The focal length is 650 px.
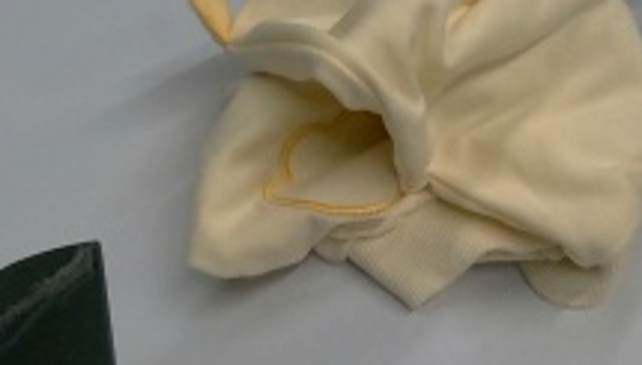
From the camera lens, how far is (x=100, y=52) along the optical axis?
0.333 metres

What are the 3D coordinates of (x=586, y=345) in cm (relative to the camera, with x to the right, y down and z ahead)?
(9.2, 5.6, 21.4)

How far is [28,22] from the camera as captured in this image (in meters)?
0.350

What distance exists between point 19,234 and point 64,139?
0.181ft

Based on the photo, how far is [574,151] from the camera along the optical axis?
0.214m

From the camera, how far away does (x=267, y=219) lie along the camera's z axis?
21.0cm

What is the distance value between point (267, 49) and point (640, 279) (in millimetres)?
162

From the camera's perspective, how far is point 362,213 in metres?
0.214

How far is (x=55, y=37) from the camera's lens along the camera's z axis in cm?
34.2

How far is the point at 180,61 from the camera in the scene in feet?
1.085

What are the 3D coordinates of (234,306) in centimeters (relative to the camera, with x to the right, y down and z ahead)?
(-2.9, 4.3, 22.3)

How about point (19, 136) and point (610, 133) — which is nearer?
point (610, 133)

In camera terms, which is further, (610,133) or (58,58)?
(58,58)

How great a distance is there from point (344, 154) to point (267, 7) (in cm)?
7.9

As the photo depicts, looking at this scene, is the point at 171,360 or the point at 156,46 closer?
the point at 171,360

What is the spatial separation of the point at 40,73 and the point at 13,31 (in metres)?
0.044

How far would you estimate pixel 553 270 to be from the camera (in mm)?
225

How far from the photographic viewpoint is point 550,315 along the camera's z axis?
0.223 meters

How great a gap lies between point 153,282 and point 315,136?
0.250ft

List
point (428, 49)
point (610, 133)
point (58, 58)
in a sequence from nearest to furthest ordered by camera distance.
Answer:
point (428, 49)
point (610, 133)
point (58, 58)

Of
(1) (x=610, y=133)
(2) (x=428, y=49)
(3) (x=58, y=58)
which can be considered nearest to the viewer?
(2) (x=428, y=49)

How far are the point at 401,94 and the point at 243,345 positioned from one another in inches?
3.76

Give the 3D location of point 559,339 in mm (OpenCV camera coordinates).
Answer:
(83, 54, 216)
